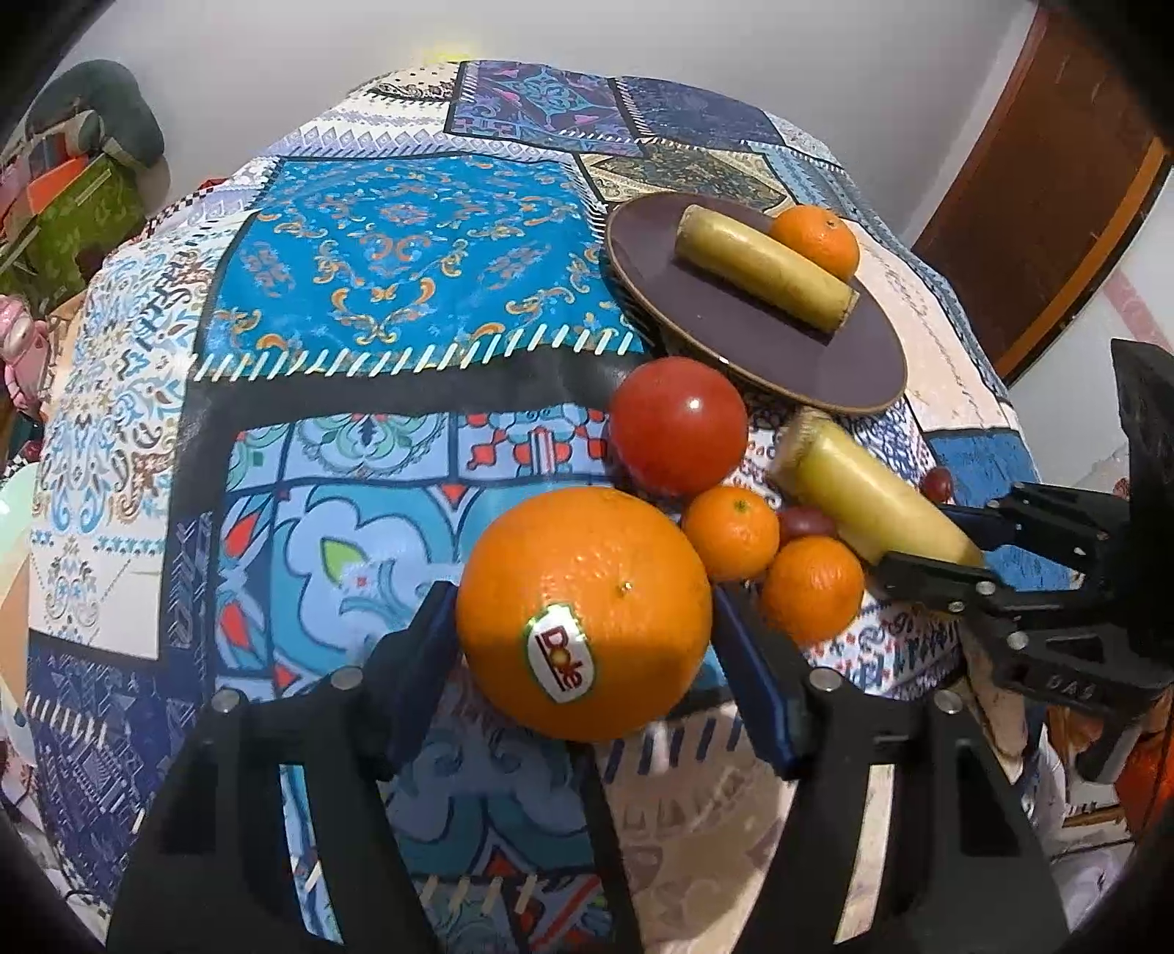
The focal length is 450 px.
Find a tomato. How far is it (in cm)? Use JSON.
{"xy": [679, 419], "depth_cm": 14.1}
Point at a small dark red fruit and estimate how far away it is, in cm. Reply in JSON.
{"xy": [939, 481], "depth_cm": 18.6}
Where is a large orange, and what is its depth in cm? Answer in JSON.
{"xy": [585, 604], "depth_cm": 9.0}
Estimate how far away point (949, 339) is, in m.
0.301
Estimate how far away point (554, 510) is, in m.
0.105
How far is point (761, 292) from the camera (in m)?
0.222
